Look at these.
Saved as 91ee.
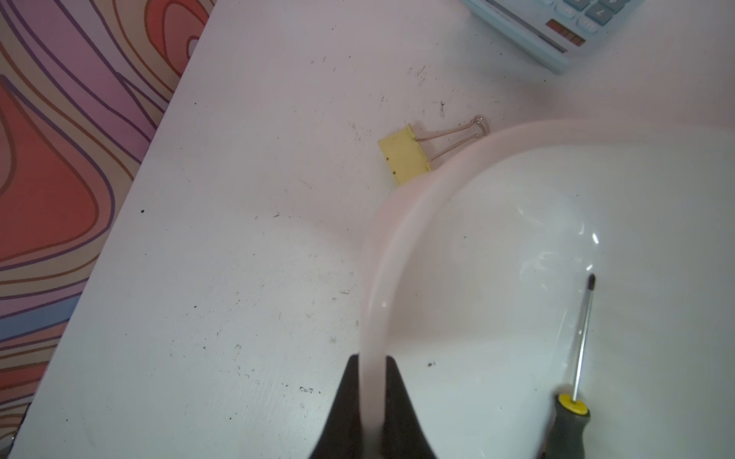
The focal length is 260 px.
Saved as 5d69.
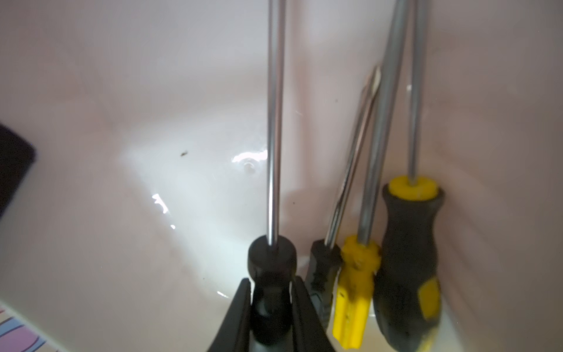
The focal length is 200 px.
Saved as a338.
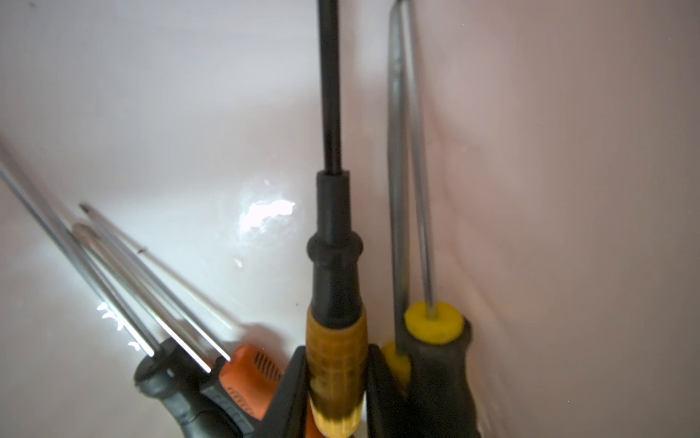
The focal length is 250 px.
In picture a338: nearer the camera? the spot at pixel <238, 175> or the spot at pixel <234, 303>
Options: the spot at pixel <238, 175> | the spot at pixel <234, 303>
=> the spot at pixel <238, 175>
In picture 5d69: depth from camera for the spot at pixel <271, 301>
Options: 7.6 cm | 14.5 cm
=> 7.6 cm
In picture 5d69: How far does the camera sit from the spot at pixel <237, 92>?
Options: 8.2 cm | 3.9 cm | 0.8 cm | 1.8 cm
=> 8.2 cm
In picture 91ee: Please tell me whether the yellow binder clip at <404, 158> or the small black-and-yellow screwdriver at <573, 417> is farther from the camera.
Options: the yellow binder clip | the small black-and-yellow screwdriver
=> the yellow binder clip
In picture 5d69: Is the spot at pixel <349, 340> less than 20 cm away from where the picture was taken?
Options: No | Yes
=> Yes
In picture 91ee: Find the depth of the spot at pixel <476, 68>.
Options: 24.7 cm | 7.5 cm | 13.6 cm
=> 24.7 cm
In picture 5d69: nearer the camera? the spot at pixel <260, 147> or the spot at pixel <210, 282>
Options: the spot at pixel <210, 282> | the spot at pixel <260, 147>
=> the spot at pixel <260, 147>
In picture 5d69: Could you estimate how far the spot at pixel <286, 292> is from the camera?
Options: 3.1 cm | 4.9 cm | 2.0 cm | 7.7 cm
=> 7.7 cm
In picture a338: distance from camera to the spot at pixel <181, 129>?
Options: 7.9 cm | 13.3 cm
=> 7.9 cm
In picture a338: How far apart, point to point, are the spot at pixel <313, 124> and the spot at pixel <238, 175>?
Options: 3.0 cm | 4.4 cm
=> 3.0 cm
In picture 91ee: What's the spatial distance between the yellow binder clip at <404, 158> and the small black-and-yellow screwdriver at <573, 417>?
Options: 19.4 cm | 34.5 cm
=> 19.4 cm
